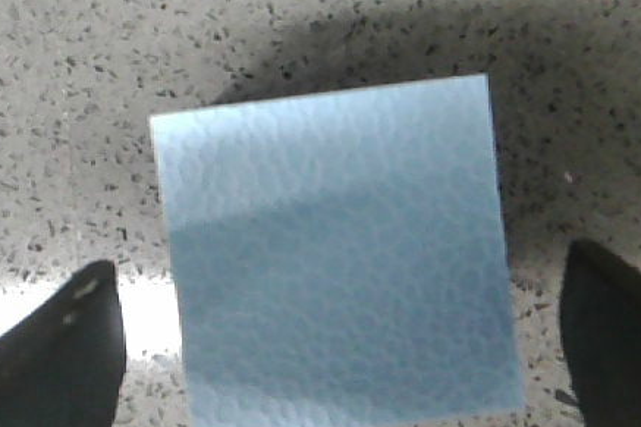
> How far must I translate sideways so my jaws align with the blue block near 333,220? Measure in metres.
0.004 m to the left.
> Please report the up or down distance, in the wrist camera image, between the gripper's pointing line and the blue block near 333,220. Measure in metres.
0.007 m up.
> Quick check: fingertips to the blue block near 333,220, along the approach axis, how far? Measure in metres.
0.015 m.
